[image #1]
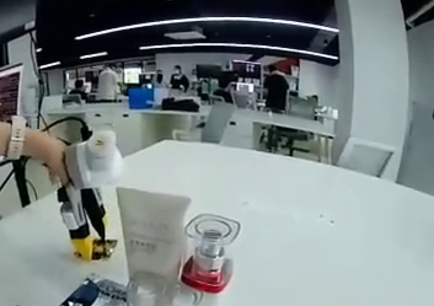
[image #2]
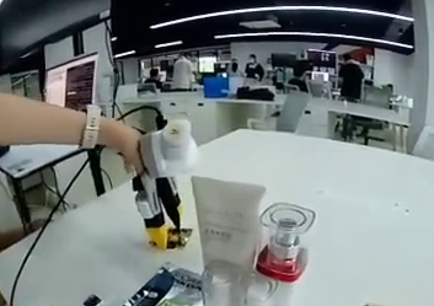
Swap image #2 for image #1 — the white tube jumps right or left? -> Left
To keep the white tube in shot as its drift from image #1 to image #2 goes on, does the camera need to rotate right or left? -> Right
